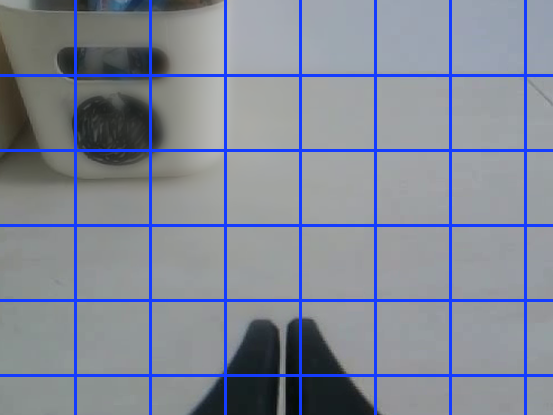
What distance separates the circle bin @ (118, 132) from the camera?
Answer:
That's 17.2 inches.
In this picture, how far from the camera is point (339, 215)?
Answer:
Maybe 17.1 inches.
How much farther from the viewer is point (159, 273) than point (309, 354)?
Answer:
Approximately 11.0 inches.
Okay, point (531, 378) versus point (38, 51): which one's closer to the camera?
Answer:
Pretty sure it's point (531, 378).
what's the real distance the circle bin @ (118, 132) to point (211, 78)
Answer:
Roughly 3.3 inches.
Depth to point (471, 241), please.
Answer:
That's 16.2 inches.
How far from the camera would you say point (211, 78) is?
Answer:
Roughly 17.0 inches.
